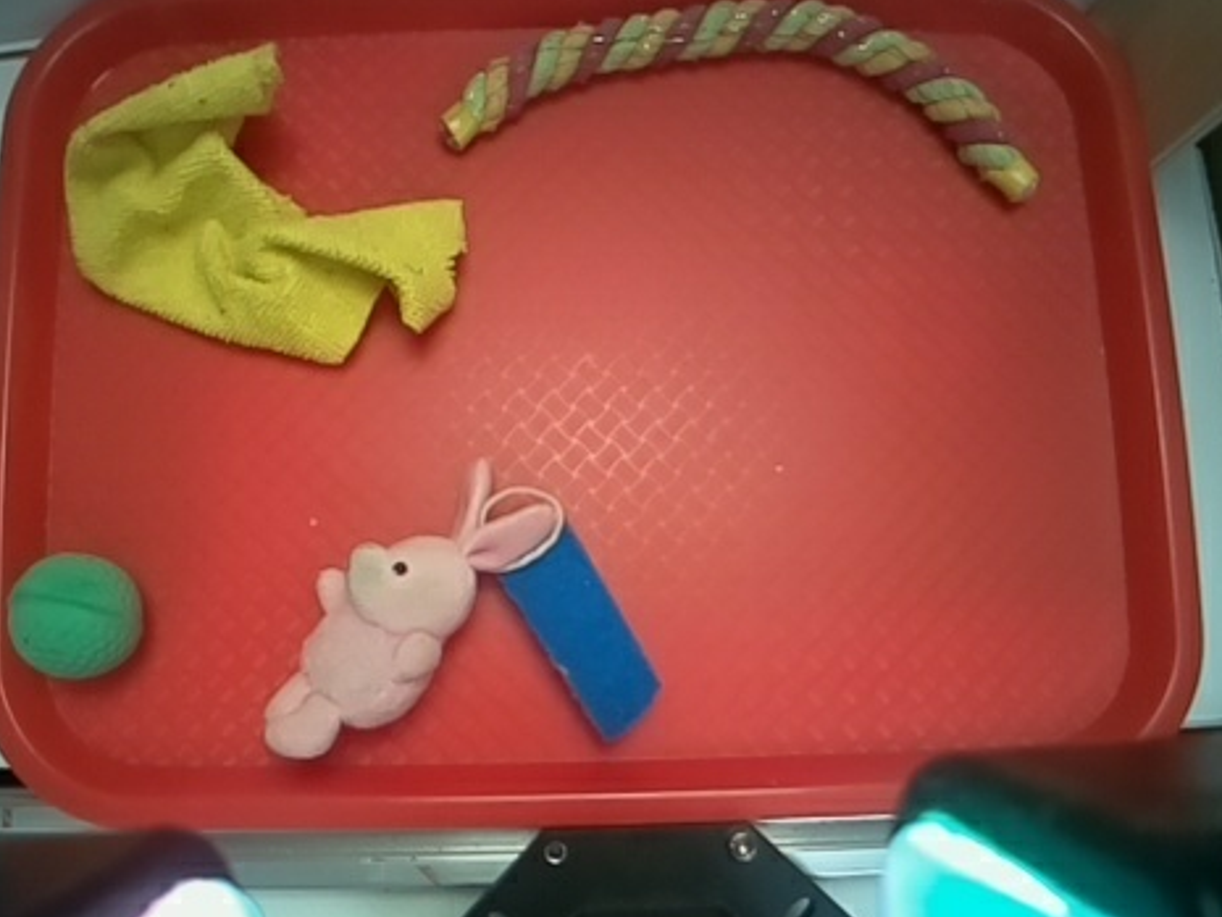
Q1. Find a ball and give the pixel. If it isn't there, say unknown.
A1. (74, 616)

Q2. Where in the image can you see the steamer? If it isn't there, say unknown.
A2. unknown

